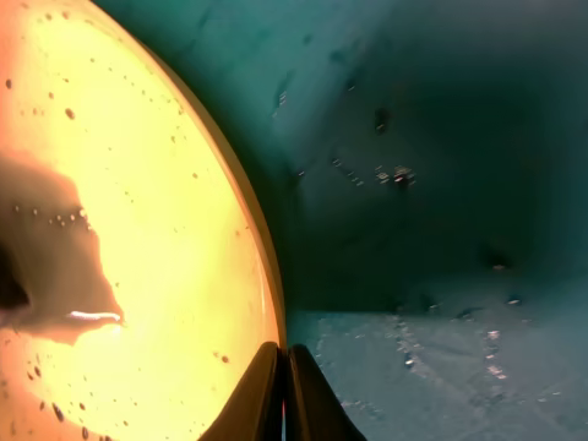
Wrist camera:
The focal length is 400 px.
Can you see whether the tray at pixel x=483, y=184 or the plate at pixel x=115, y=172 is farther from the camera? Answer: plate
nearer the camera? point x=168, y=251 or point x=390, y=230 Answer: point x=390, y=230
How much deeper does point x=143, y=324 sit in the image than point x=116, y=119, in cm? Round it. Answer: 2
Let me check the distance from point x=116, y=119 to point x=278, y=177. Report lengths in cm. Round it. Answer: 5
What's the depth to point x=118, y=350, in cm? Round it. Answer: 14
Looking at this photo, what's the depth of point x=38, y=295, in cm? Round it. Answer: 15
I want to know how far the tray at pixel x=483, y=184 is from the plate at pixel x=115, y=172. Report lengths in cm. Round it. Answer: 10
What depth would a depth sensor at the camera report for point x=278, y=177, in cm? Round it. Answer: 10
